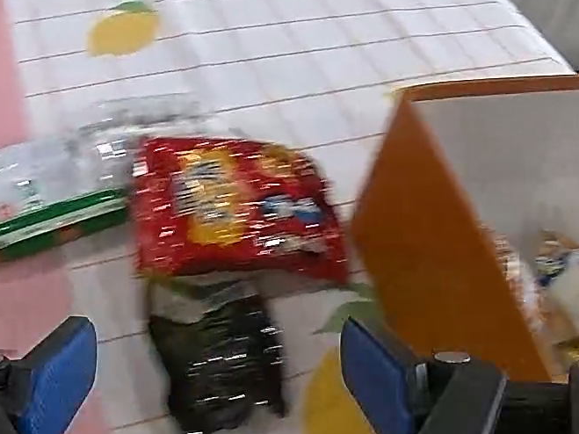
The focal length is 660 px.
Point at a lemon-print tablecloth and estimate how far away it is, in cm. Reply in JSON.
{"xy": [256, 28], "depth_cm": 51.8}
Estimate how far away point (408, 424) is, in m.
0.097
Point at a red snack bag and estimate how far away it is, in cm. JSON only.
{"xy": [235, 208], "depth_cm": 36.5}
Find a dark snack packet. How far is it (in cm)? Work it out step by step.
Position in the image: (220, 366)
Opposite edges: (163, 370), (281, 338)
Span in pixels = √((281 - 163)² + (370 - 338)²) = 122 px
True span ≈ 6.1 cm
Distance from the camera = focal length · true span / span in pixels = 660 · 6.1 / 122 = 33.0 cm
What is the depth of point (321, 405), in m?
0.320
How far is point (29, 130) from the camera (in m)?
0.420
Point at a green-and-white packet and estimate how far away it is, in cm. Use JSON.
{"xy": [40, 195], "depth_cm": 37.6}
